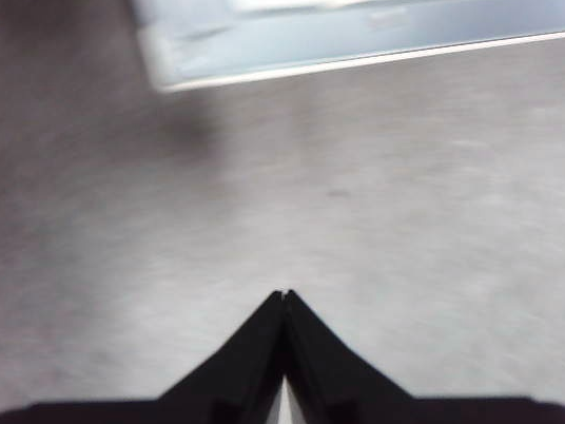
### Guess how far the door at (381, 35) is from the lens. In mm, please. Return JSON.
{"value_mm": 168}

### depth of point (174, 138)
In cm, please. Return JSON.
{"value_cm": 18.3}

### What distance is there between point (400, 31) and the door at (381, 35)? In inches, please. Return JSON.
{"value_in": 0.3}

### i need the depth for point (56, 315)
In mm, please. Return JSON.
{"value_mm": 168}

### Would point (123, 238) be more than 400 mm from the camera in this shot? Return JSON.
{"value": false}

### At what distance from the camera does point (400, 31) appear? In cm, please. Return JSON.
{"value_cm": 17.1}

